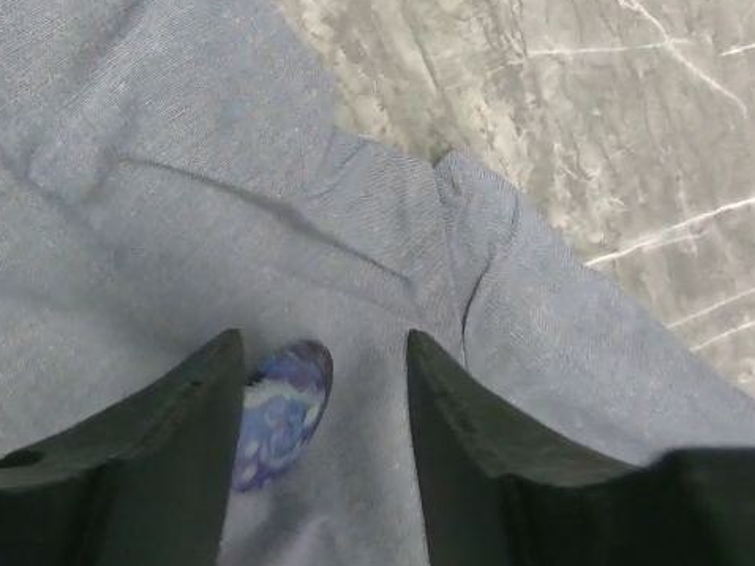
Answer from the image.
Operator: How far off is the garment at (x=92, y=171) from the hand's fingertips?
(A) 97 mm
(B) 45 mm
(C) 66 mm
Robot: C
